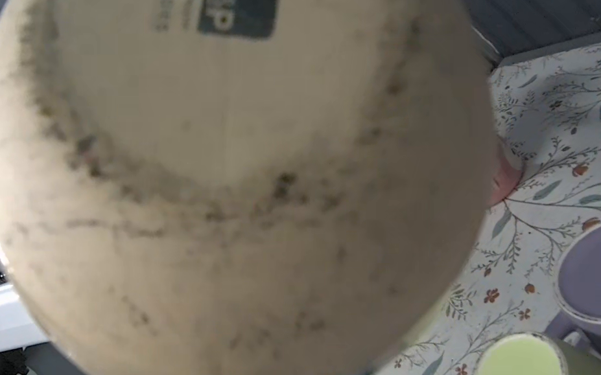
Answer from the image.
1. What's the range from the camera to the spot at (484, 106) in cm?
Looking through the camera, the spot at (484, 106) is about 6.8 cm away.
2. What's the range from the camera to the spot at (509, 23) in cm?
Looking through the camera, the spot at (509, 23) is about 75.8 cm away.
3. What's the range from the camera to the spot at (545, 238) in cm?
Looking through the camera, the spot at (545, 238) is about 48.4 cm away.
